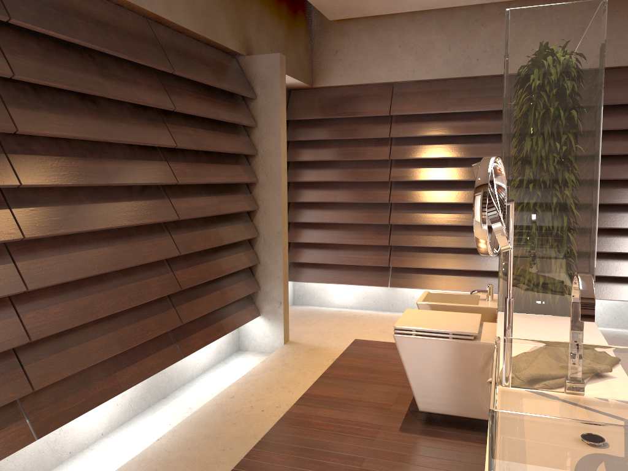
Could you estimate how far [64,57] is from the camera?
219cm

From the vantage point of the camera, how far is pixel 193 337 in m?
3.10

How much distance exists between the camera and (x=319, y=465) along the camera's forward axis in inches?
86.8

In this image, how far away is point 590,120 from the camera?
2.05 metres

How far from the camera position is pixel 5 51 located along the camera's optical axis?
1.91 meters

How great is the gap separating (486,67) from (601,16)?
8.41ft

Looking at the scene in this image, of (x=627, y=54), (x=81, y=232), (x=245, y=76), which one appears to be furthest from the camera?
(x=627, y=54)

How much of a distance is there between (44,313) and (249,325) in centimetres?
194

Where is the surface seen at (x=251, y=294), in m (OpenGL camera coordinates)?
(-0.45, -0.42, -3.88)

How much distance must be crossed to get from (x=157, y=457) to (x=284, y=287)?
169cm

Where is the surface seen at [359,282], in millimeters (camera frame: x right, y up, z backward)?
(416, -427, -4952)

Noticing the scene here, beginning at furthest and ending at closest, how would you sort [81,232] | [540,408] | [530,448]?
[81,232] > [540,408] > [530,448]

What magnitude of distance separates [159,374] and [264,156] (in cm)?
158

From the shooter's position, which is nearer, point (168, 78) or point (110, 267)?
point (110, 267)

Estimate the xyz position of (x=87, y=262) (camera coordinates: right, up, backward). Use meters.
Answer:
(-0.95, -0.11, -2.28)

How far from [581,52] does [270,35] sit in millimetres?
2565

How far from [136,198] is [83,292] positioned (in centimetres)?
54

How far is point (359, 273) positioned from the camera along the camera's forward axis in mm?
4990

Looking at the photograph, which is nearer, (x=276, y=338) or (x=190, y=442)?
(x=190, y=442)

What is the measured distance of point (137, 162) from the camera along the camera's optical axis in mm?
2614

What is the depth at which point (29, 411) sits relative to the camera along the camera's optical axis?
2.05 m

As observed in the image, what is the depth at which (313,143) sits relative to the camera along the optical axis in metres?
5.04
